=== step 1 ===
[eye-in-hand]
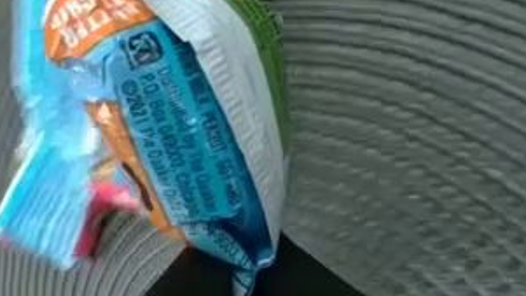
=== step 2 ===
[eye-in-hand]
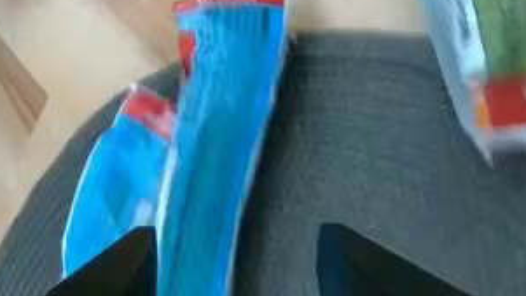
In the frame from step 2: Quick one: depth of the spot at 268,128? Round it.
The spot at 268,128 appears at a camera distance of 0.18 metres.
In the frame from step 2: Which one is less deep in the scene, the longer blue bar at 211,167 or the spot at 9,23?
In the comparison between the longer blue bar at 211,167 and the spot at 9,23, the closer to the camera is the longer blue bar at 211,167.
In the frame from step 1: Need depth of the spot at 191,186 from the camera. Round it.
In camera coordinates, the spot at 191,186 has a depth of 0.08 metres.
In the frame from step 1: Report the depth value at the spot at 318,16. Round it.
The spot at 318,16 sits 0.13 metres from the camera.
